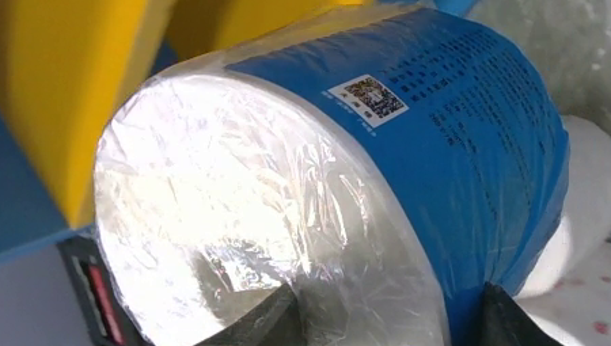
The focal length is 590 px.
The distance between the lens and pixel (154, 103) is 13.9 centimetres.
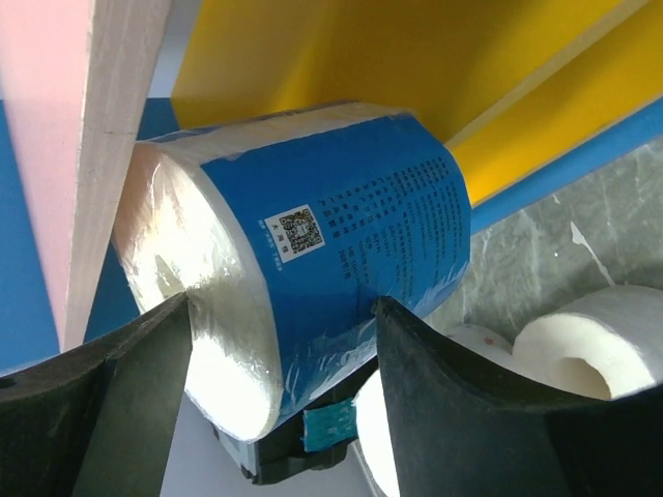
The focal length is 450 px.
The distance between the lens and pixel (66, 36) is 8.3 centimetres.
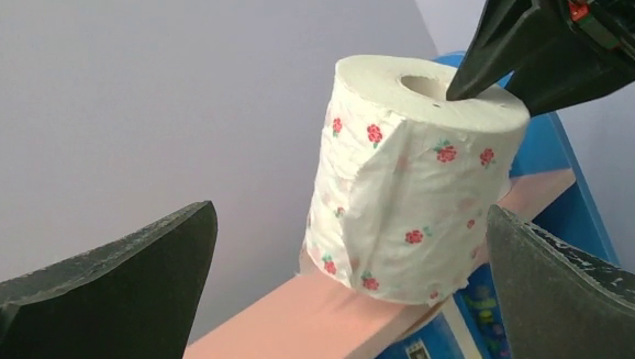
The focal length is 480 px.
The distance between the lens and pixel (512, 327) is 12.1 centimetres.
